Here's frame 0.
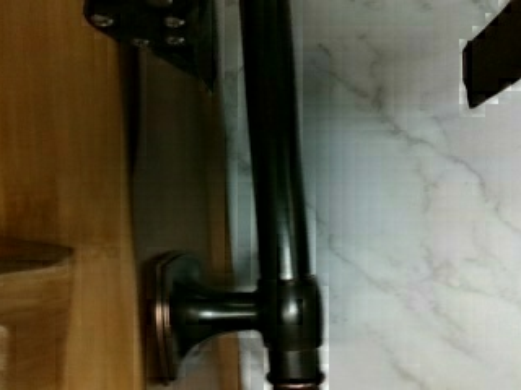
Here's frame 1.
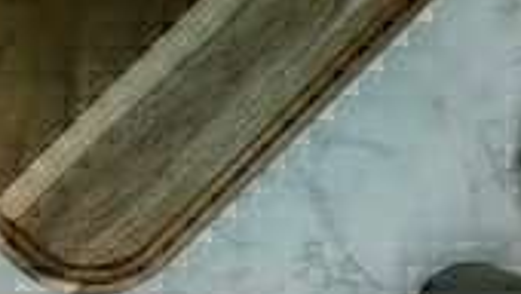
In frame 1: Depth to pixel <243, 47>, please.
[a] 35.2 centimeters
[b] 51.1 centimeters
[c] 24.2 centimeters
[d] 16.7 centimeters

b

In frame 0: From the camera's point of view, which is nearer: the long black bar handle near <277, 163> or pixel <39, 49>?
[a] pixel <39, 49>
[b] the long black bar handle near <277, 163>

a

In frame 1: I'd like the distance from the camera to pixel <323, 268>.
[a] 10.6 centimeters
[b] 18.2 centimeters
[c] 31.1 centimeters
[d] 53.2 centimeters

d

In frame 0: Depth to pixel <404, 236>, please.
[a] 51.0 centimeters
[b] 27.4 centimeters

b

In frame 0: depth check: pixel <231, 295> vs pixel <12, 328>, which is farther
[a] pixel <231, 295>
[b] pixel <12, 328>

a

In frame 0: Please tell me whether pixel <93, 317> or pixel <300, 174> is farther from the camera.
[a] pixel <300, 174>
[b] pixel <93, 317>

a

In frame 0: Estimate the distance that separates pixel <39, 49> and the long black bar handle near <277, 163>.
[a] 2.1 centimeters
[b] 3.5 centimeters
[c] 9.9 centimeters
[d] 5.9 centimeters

c

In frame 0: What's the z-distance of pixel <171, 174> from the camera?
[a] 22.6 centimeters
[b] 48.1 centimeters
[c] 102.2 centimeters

a

